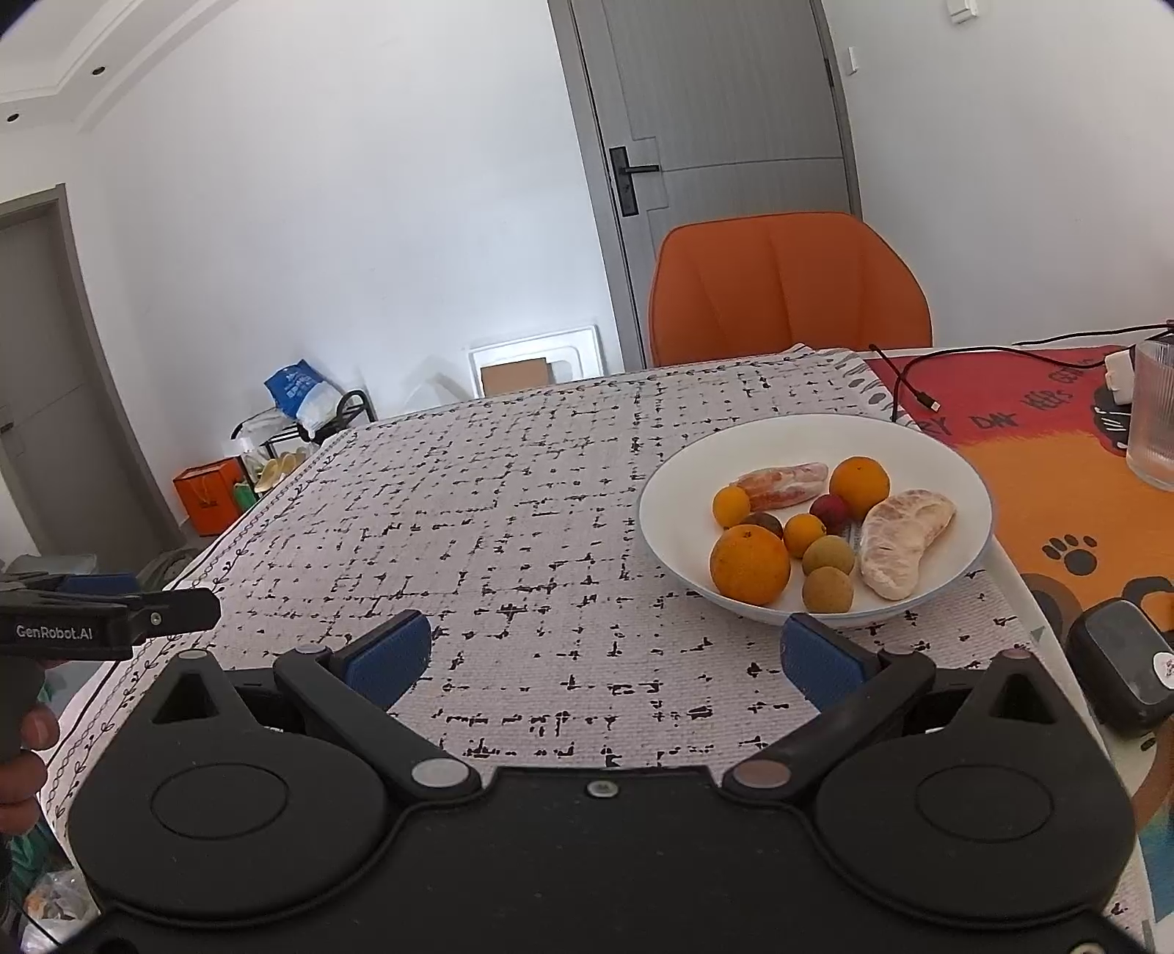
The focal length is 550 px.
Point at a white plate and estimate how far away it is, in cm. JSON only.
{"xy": [679, 528], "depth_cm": 31.5}
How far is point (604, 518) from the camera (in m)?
0.38
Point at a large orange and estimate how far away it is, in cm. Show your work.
Pixel: (748, 561)
Opposite edges: (711, 552), (790, 575)
Size in pixels = √((790 - 711)² + (575 - 552)²) = 82 px
True size ≈ 4.1 cm
Distance = focal length × true size / size in pixels = 550 × 4.1 / 82 = 27.5 cm
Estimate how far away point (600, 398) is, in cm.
58.5
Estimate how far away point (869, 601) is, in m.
0.25
